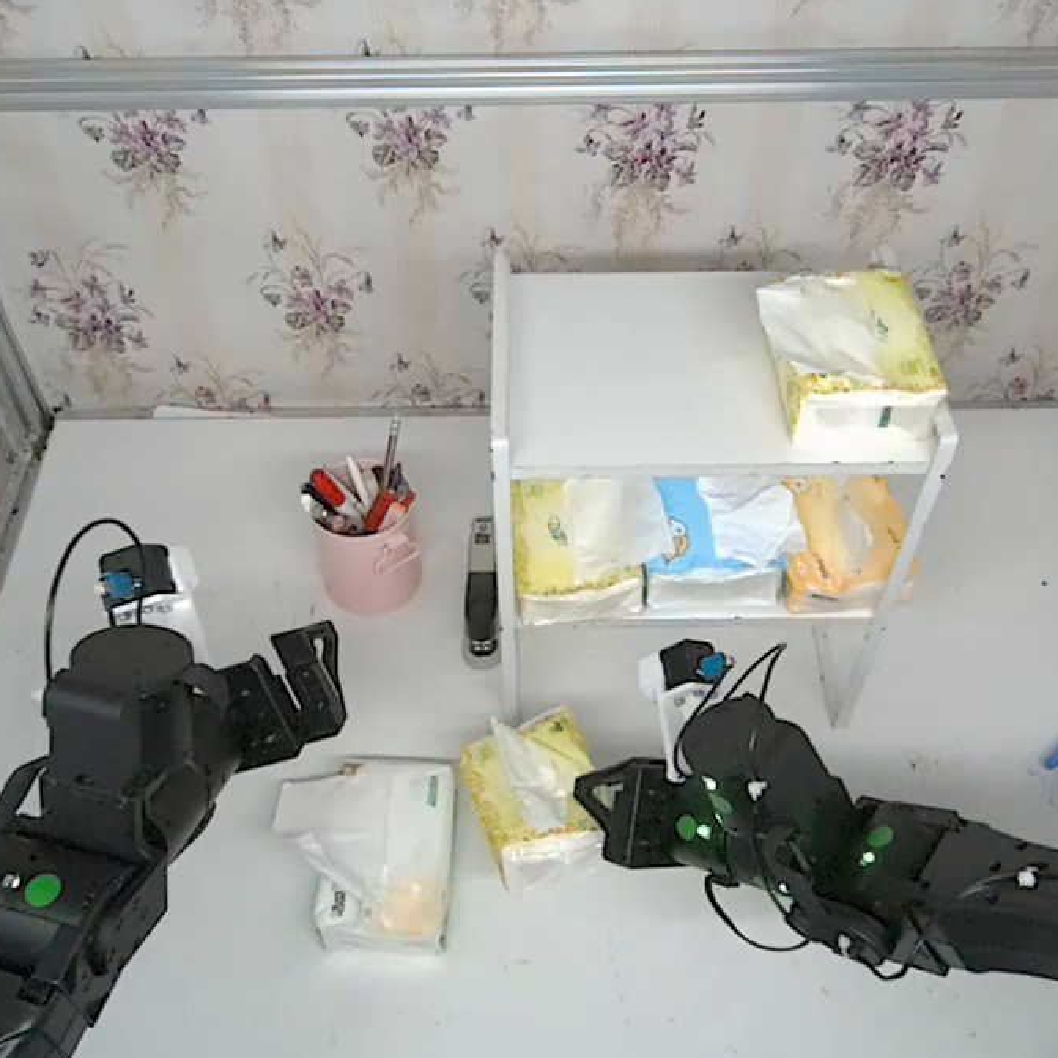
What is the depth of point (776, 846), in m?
0.635
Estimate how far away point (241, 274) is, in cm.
112.9
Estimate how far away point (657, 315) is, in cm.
81.7
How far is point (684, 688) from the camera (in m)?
0.754
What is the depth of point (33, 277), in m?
1.123
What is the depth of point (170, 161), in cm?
104.2
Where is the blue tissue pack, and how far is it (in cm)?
(695, 573), 83.7 cm
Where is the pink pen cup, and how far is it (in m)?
(367, 573), 1.009 m
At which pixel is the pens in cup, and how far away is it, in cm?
(353, 501), 102.3 cm
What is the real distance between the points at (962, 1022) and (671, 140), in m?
0.762
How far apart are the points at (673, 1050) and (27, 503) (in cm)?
82.4
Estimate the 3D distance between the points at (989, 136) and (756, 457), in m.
0.517
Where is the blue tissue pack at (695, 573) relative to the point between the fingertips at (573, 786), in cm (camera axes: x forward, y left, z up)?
1.1, -8.8, 15.2
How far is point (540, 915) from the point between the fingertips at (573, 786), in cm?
12.6
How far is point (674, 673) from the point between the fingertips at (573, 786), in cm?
12.8
